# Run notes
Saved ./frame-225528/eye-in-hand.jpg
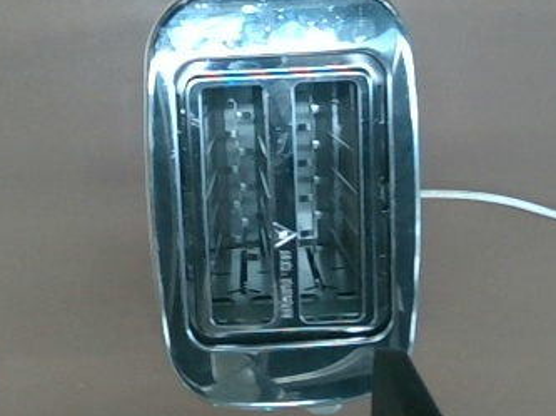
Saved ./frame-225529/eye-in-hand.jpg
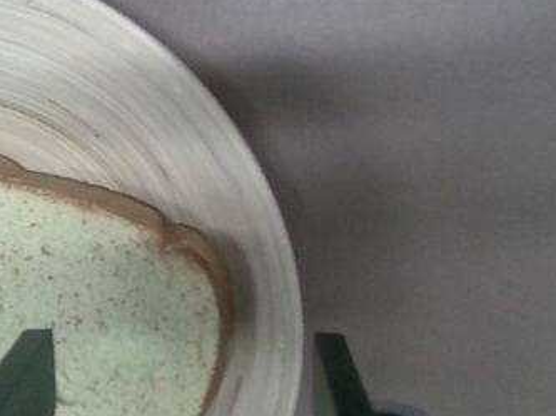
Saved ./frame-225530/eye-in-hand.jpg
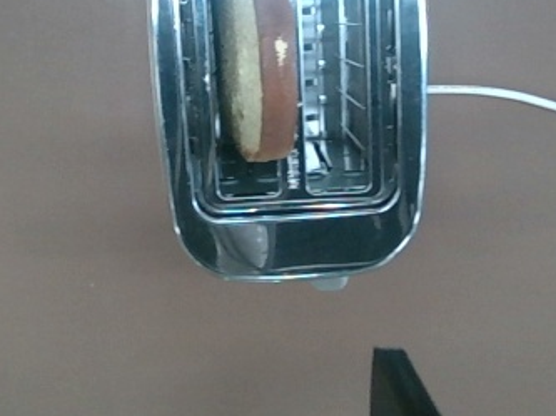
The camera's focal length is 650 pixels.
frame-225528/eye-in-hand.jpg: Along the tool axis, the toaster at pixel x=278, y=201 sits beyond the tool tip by 205 mm.
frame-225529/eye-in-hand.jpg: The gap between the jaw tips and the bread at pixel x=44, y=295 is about 117 mm.
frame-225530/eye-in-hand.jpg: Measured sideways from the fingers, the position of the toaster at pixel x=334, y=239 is 73 mm right.
